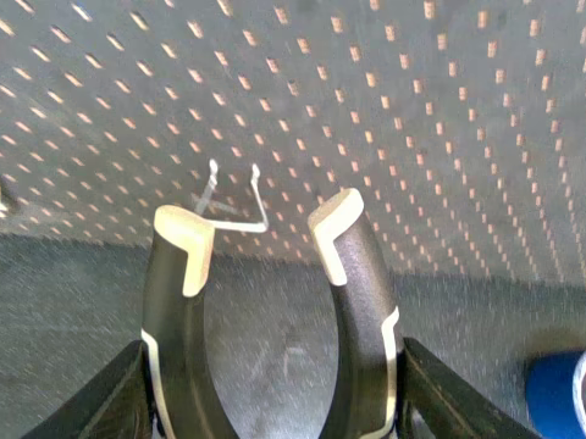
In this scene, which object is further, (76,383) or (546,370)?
(546,370)

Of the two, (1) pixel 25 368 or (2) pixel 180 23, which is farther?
(1) pixel 25 368

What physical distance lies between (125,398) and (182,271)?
2.8 centimetres

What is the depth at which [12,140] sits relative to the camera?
0.773 ft

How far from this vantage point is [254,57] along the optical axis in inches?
7.72

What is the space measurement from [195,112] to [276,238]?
5.42 inches

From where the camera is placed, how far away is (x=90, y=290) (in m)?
0.316

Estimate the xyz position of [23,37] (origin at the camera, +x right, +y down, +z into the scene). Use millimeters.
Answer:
(-131, -89, 182)

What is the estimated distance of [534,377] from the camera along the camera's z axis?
14.30 inches

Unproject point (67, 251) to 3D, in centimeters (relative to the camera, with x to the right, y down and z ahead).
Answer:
(-19.4, 2.8, 32.5)

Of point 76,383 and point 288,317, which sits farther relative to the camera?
point 288,317

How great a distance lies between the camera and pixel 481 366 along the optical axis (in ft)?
1.191

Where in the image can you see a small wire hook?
(245, 227)

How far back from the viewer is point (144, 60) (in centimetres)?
19.4

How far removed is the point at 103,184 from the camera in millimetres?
271

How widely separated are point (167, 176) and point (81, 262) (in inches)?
5.09

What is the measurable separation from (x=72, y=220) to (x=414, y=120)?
10.42 inches

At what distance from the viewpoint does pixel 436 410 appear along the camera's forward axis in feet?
0.230
